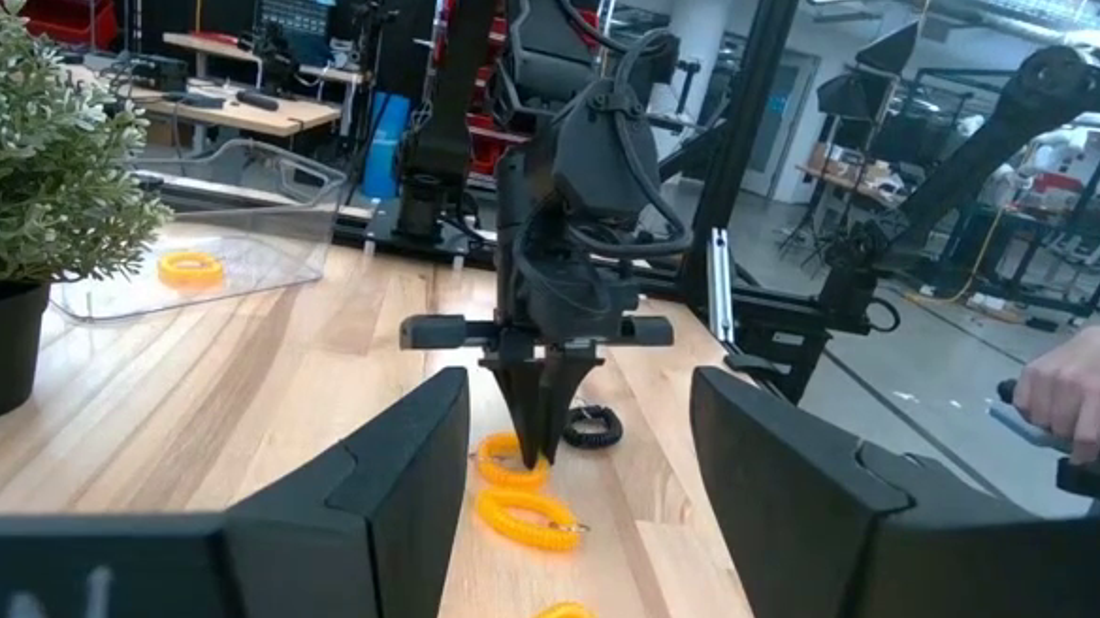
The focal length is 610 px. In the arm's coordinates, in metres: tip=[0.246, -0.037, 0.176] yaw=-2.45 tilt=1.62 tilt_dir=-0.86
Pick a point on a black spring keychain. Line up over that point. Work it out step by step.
Black spring keychain: at (584, 415)
Going straight down, the gripper lands: below the image
Gap right in the image ≈ 0.073 m
Gap up in the image ≈ 0.328 m
Image right, in the arm's axes = (cos(yaw), sin(yaw)) = (cos(-2.45), sin(-2.45)) = (-0.770, -0.638)
Image up, in the arm's axes = (-sin(yaw), cos(yaw)) = (0.638, -0.770)
Move = gap right × image right + gap up × image up = 0.073 × (-0.770, -0.638) + 0.328 × (0.638, -0.770) = (0.153, -0.299) m
New position = tip + move = (0.246, -0.037) + (0.153, -0.299) = (0.399, -0.336) m
Distance to move = √(0.153² + (-0.299)²) = 0.336 m
Lined up to begin with (within 0.02 m)? 0.336 ≥ 0.02, so no
